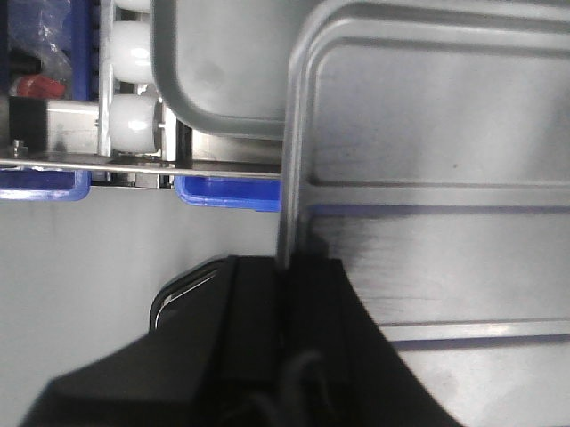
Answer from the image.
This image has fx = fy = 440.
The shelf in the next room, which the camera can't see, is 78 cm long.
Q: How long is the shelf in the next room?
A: The shelf in the next room is 78 cm long.
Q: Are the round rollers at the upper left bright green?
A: No, they're white.
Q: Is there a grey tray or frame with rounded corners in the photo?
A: Yes, there is.
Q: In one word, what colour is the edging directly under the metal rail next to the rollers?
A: Blue
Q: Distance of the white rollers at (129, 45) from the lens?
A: In this image, the depth of the white rollers at (129, 45) is roughly 247 mm.
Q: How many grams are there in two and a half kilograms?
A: There are 2,500 grams in two and a half kilograms.
